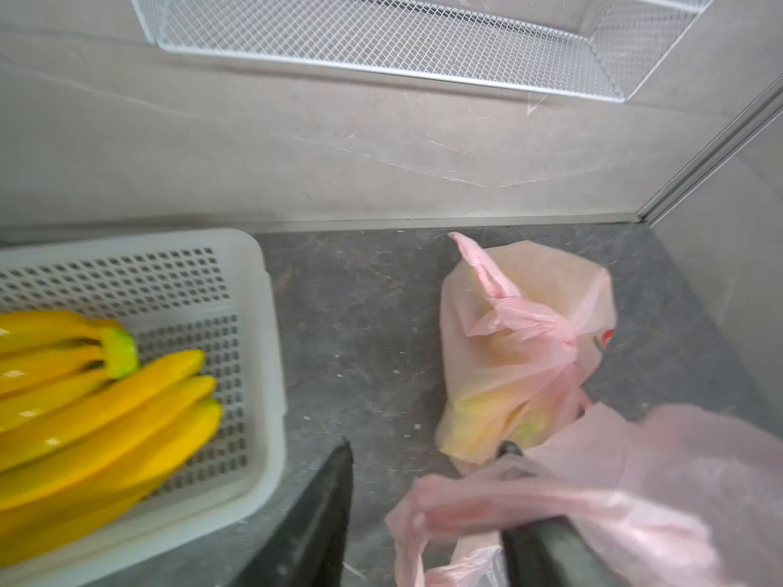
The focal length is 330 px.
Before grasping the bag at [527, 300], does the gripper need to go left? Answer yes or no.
no
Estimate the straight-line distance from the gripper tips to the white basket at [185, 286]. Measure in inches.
16.0 inches
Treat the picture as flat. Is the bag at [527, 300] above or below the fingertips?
above
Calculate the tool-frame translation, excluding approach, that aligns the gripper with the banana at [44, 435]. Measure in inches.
13.1 inches to the left, 6.1 inches down
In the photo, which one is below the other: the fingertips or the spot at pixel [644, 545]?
the spot at pixel [644, 545]
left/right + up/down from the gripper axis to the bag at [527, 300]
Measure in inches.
4.4 inches to the right, 3.5 inches down
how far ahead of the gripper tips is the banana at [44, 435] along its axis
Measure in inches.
5.4 inches
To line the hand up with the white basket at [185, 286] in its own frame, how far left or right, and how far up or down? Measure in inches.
11.1 inches to the left, 3.6 inches down
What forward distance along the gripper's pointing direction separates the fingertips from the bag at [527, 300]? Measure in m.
0.242 meters
